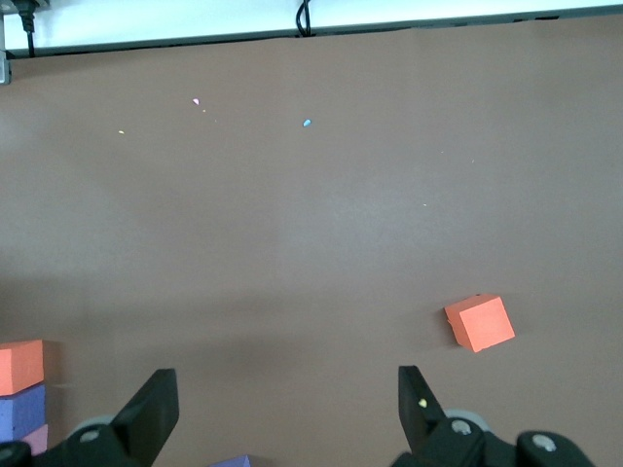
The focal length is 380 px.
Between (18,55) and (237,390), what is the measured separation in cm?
62.9

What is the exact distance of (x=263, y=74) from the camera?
1.929 ft

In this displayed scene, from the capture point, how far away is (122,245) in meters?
0.575

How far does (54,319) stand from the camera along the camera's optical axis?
0.570m

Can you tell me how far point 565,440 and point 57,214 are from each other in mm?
671

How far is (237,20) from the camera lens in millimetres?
594

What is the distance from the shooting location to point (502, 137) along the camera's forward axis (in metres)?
0.585

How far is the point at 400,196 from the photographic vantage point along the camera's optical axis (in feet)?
1.904

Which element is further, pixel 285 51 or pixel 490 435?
pixel 285 51

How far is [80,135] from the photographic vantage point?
0.583 meters

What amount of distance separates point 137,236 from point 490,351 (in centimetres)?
56.6

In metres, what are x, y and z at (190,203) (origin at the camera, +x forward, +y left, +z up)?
(0.578, 0.190, 0.048)

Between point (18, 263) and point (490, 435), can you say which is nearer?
point (490, 435)

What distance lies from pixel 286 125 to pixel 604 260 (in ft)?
1.749

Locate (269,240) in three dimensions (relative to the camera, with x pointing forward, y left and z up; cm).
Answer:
(57.6, 6.8, -0.9)

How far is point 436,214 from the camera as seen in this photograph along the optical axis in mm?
579
